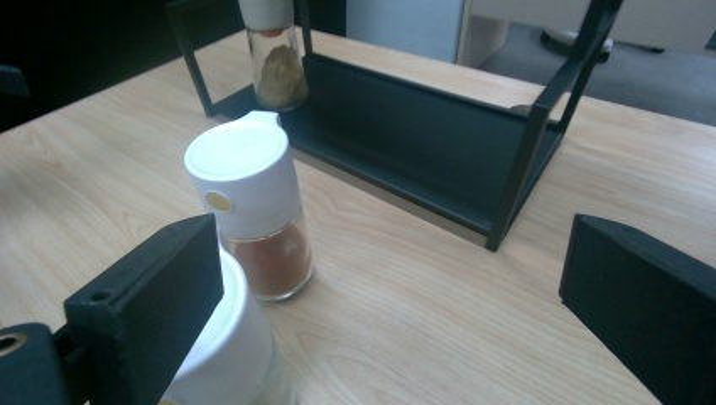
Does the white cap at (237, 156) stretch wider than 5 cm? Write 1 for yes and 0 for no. 1
